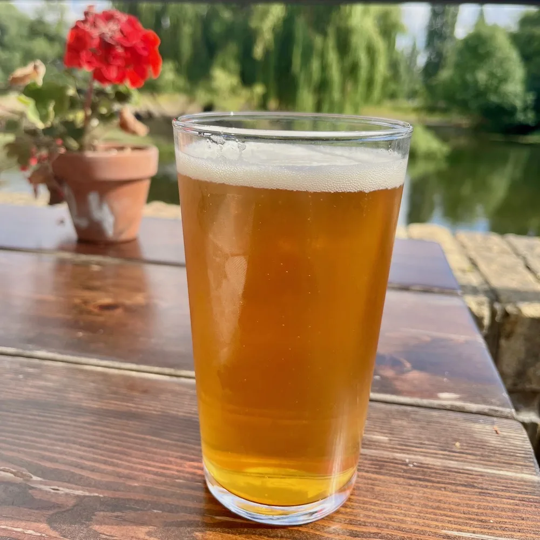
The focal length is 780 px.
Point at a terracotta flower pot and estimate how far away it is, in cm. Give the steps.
Pixel: (106, 189)
Endpoints: (86, 241), (125, 145)
Size in pixels = √((125 - 86)² + (241 - 145)²) = 104 px
True size ≈ 8.9 cm
Depth = focal length · true size / size in pixels = 780 · 8.9 / 104 = 66.8 cm
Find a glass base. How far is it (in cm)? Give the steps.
Pixel: (278, 511)
Endpoints: (210, 492), (338, 507)
Size in pixels = √((338 - 210)² + (507 - 492)²) = 129 px
True size ≈ 5.2 cm
Depth = focal length · true size / size in pixels = 780 · 5.2 / 129 = 31.4 cm
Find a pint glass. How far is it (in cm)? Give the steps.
Pixel: (287, 297)
Endpoints: (277, 521), (293, 116)
Size in pixels = √((293 - 277)² + (521 - 116)²) = 405 px
True size ≈ 15.7 cm
Depth = focal length · true size / size in pixels = 780 · 15.7 / 405 = 30.2 cm
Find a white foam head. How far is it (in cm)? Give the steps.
Pixel: (292, 166)
Endpoints: (176, 157), (404, 172)
Size in pixels = √((404 - 176)² + (172 - 157)²) = 228 px
True size ≈ 8.4 cm
Depth = focal length · true size / size in pixels = 780 · 8.4 / 228 = 28.7 cm
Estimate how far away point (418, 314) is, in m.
0.523
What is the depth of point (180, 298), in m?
0.538
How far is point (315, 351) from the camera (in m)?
0.300
